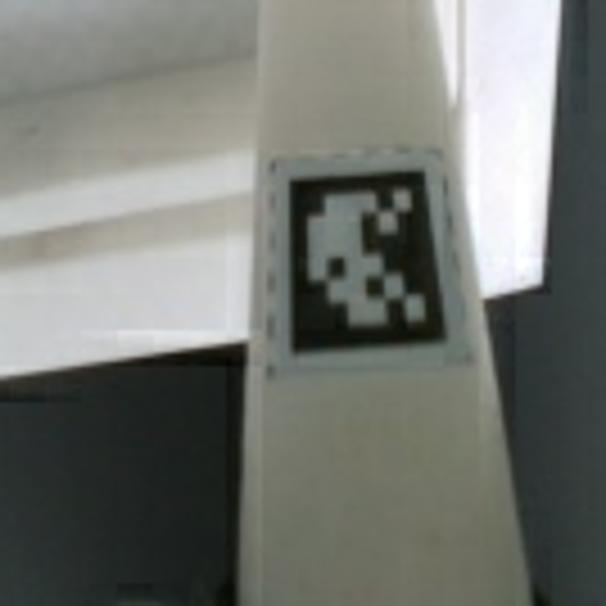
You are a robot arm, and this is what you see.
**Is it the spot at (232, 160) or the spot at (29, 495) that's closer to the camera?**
the spot at (232, 160)

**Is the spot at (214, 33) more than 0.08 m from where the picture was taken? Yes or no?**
yes

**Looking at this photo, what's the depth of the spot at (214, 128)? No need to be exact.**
about 0.18 m

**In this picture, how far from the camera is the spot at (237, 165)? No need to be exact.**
about 0.17 m

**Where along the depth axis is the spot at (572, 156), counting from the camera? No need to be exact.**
about 0.20 m

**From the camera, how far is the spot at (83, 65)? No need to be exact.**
about 0.19 m

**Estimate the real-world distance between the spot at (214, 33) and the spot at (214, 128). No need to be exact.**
about 0.02 m

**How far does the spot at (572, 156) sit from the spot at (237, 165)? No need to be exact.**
about 0.10 m

